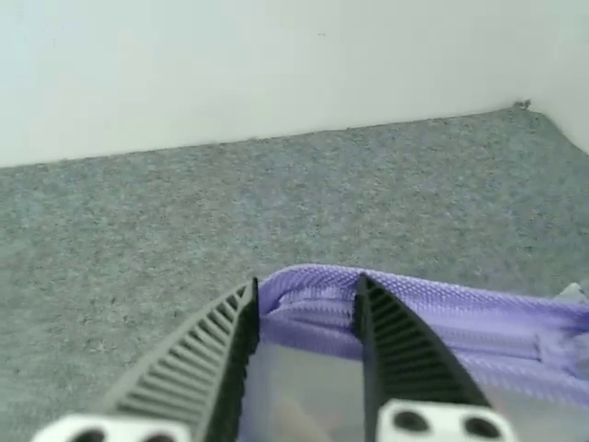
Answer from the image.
> Check which of the surface at 467,87 and the surface at 256,94 is farther from the camera.
The surface at 467,87 is further away.
> The surface at 239,210 farther than the surface at 444,384 by? Answer in cm. A rough figure will do.
33cm.
> I want the one farther from the camera, the wall at 277,64 or the surface at 219,341.
It's the wall at 277,64.
> which of the surface at 429,406 and the surface at 93,92 does the camera see from farther away
the surface at 93,92
> How far is the surface at 467,87 away from the surface at 219,341? Answer in cm. A rough figure will do.
About 65cm apart.
> The surface at 239,210 and the wall at 277,64: distance? Answer in cm. A rough figure will do.
18cm
